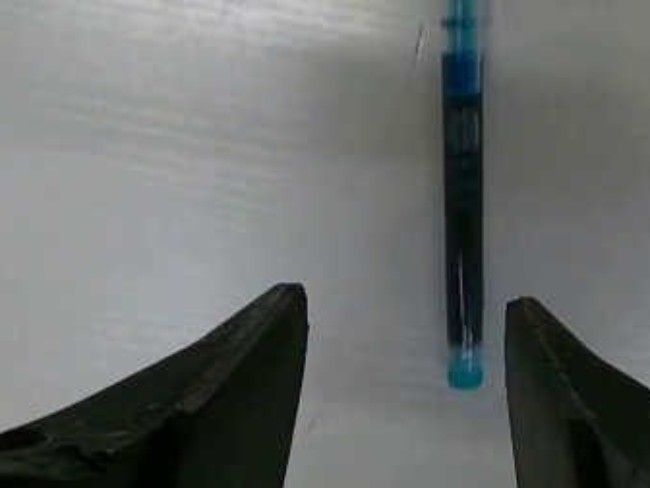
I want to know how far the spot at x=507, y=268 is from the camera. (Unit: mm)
188mm
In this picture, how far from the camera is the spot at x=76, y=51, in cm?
19cm
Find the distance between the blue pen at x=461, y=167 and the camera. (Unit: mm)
178mm
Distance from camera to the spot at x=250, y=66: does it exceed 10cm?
yep
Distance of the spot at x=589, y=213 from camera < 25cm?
yep
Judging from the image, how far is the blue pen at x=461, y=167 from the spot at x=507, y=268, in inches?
1in
